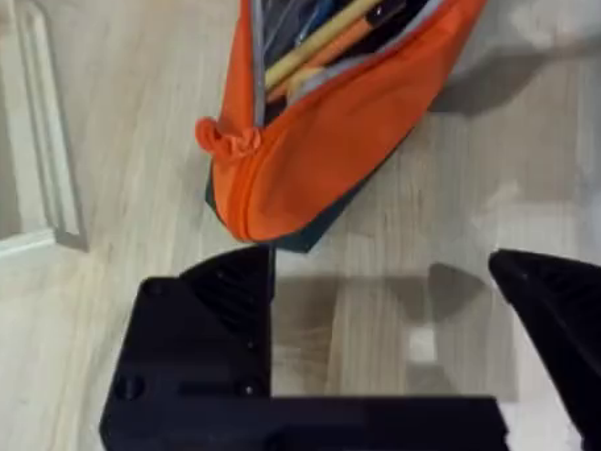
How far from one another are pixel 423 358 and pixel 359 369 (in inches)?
1.53

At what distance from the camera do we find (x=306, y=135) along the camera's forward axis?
0.234 meters

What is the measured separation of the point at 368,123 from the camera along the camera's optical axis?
260 millimetres

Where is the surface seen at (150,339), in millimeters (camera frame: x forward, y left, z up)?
(139, 44, -34)

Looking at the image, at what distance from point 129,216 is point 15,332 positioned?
0.101 metres

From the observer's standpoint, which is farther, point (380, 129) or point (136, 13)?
point (136, 13)

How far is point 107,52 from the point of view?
1.092ft

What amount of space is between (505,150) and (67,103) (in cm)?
29.4

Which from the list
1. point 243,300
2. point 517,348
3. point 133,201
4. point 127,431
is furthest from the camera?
point 133,201

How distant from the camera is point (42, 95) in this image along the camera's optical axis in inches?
12.41

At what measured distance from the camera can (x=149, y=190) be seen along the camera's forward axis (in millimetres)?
311

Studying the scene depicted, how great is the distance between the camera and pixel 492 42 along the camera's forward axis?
1.086 feet

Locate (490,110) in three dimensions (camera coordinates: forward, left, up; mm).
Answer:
(321, -124, 75)

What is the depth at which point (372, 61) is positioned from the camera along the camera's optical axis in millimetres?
231

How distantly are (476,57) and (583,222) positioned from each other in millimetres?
126

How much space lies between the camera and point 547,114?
12.62 inches

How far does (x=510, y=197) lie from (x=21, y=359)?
32.1cm

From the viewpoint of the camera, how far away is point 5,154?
29.8 cm

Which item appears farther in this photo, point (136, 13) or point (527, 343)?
point (136, 13)

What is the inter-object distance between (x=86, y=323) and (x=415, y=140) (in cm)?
24.0

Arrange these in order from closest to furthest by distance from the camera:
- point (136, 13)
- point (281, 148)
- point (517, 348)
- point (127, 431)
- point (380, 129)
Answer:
point (127, 431)
point (281, 148)
point (380, 129)
point (517, 348)
point (136, 13)

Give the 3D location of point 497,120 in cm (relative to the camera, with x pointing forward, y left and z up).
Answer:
(32.0, -12.7, 6.8)

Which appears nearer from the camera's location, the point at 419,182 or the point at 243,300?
the point at 243,300
